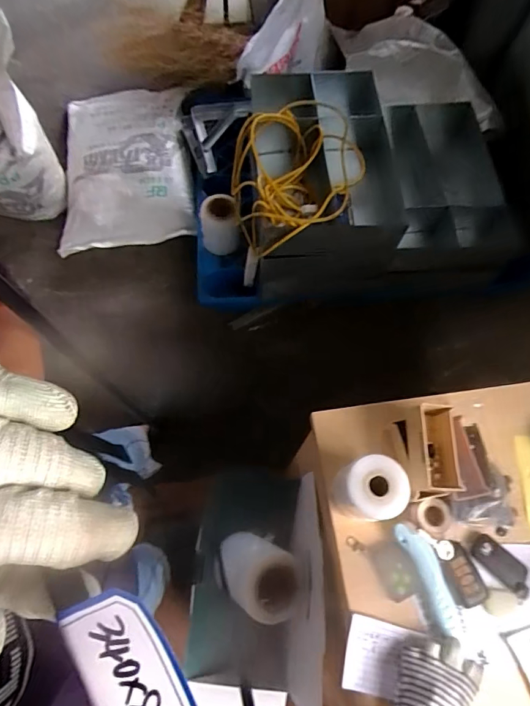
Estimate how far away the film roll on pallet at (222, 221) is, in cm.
136.8
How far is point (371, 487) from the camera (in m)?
0.500
